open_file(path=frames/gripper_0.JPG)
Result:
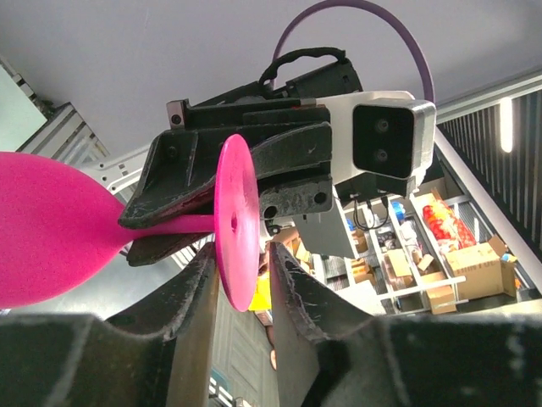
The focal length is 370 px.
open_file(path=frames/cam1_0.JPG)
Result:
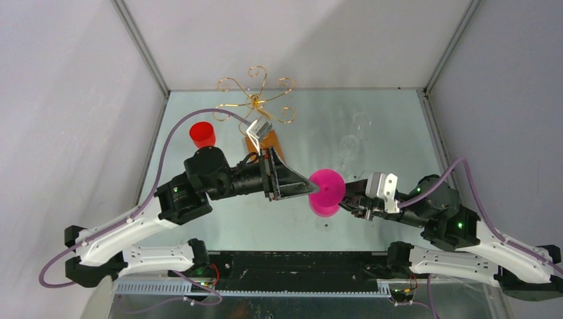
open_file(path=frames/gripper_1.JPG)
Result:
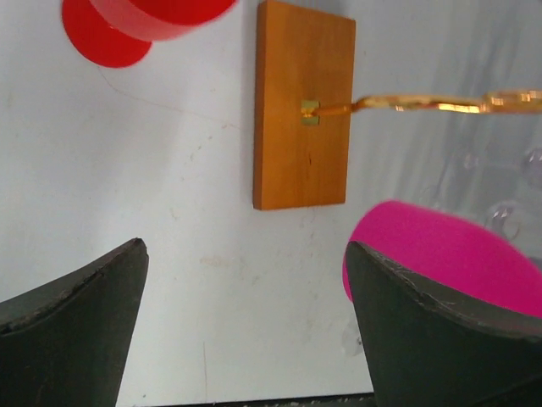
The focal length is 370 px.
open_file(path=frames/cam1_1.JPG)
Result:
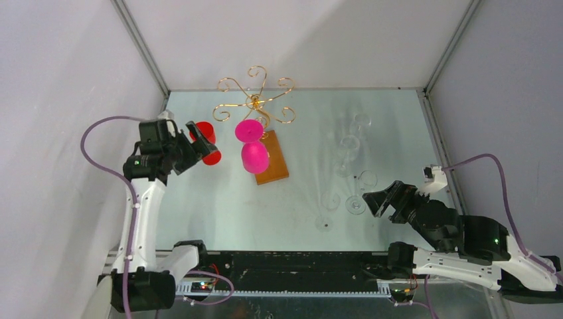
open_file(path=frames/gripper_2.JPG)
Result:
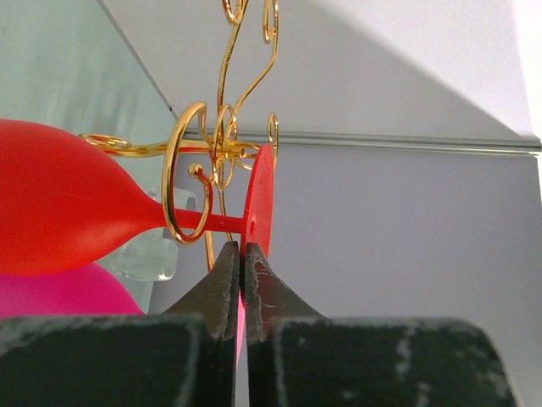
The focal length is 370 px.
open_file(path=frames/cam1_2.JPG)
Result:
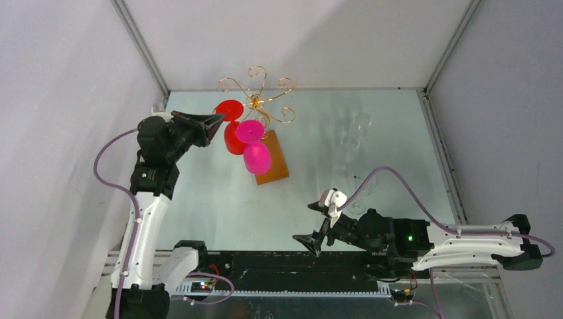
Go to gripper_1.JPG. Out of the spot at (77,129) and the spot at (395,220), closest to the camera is the spot at (395,220).
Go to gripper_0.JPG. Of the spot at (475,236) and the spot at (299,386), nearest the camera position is the spot at (299,386).
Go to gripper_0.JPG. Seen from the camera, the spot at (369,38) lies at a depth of 0.64 m.
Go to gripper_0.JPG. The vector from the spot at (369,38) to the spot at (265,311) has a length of 3.23 m.
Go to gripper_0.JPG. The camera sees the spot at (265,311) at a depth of 3.57 m.
